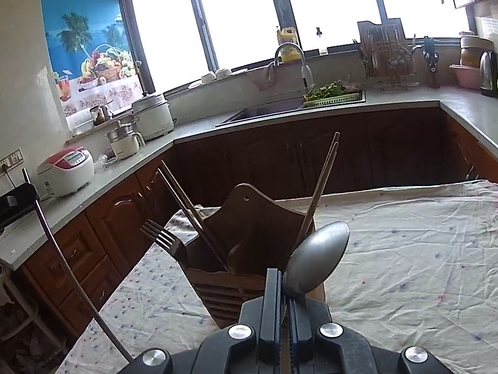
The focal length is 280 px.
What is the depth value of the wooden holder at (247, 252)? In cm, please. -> Around 30.1 cm
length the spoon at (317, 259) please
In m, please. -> Around 0.036 m
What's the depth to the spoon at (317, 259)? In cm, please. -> Around 10.1 cm
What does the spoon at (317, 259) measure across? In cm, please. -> Around 1.6 cm
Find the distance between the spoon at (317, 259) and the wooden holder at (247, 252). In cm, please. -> Around 20.9 cm
